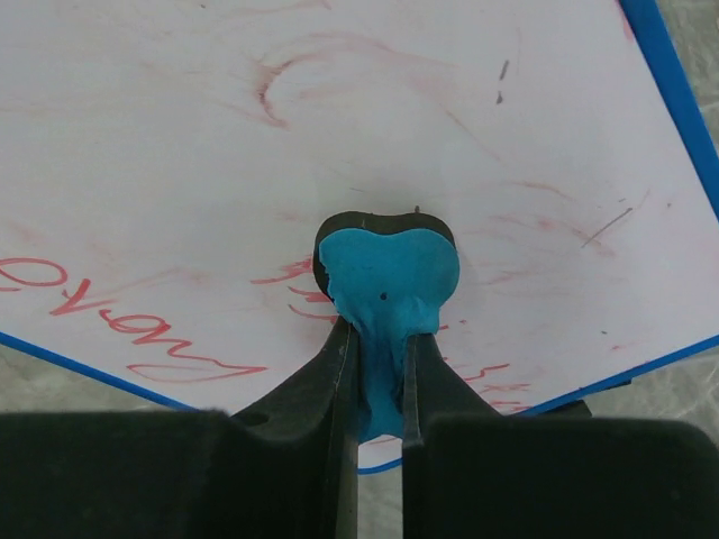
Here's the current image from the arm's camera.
depth check: the point at (494, 250) vs the point at (410, 81), which is farther
A: the point at (410, 81) B: the point at (494, 250)
=> B
I'm wondering how far the point at (387, 405) is from the point at (410, 81).
A: 5.3 centimetres B: 3.5 centimetres C: 7.9 centimetres
=> C
Tell me which of the point at (205, 336) and the point at (257, 121) is more distant from the lens.
A: the point at (257, 121) B: the point at (205, 336)
=> B
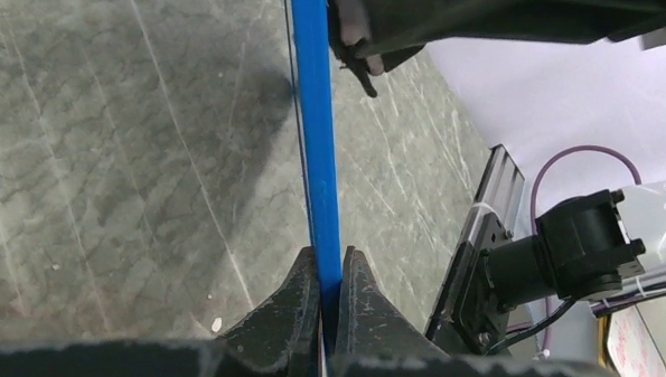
depth check: the point at (393, 25) vs the point at (403, 172), which is farther
A: the point at (393, 25) B: the point at (403, 172)
=> B
I'm wondering how far the point at (635, 141) is from the point at (353, 220).
A: 218.5 centimetres B: 49.2 centimetres C: 103.7 centimetres
=> B
Tell me which of the point at (167, 208) and the point at (1, 124) is more distant from the lens.
A: the point at (1, 124) B: the point at (167, 208)
=> B
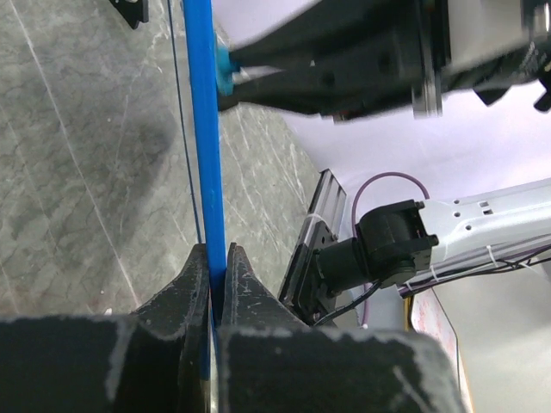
depth check: the point at (185, 255) vs the point at (96, 310), which is farther
A: the point at (185, 255) B: the point at (96, 310)
=> A
I'm wondering how far the point at (221, 286) is from the point at (70, 226).
A: 38.8 centimetres B: 19.7 centimetres C: 10.0 centimetres
=> B
Tell me which of the point at (70, 226) and the point at (471, 178) is more distant from the lens.
A: the point at (70, 226) B: the point at (471, 178)
=> B
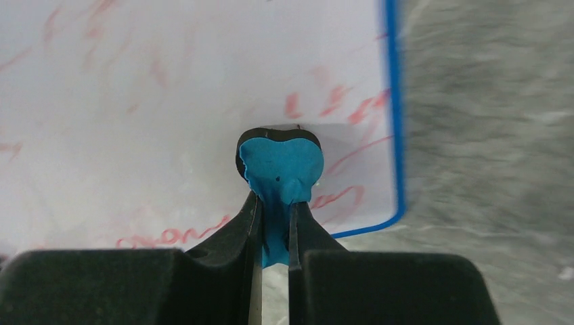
I'm wondering how far the point at (421, 123) is from the point at (455, 200).
A: 5.2 centimetres B: 2.9 centimetres
=> A
